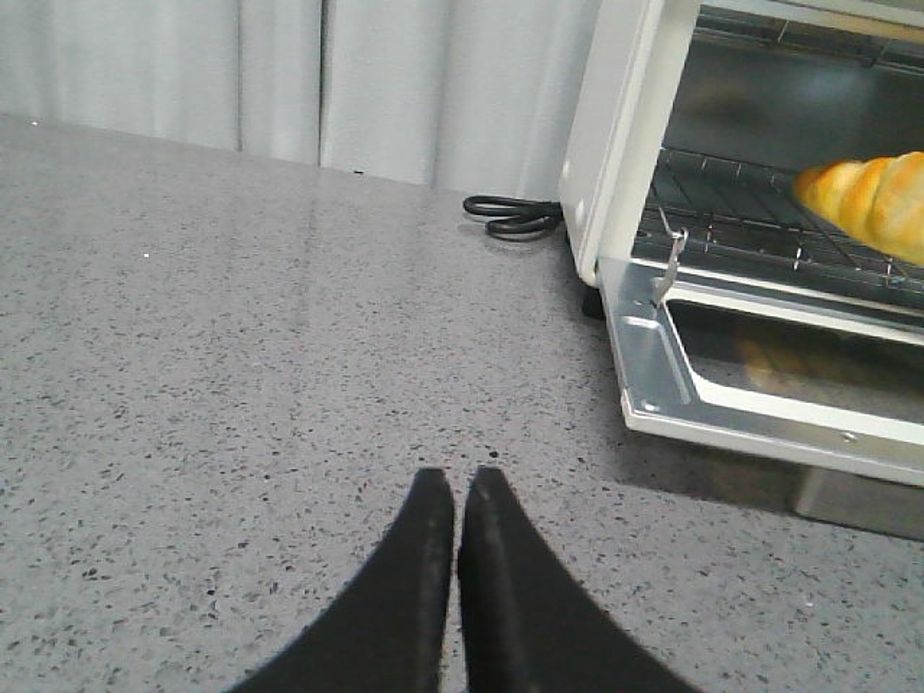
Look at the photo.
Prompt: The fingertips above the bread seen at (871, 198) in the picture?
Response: No.

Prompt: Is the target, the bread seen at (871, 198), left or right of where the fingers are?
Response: Right.

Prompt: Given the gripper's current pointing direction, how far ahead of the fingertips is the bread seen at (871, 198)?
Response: Approximately 26.6 cm.

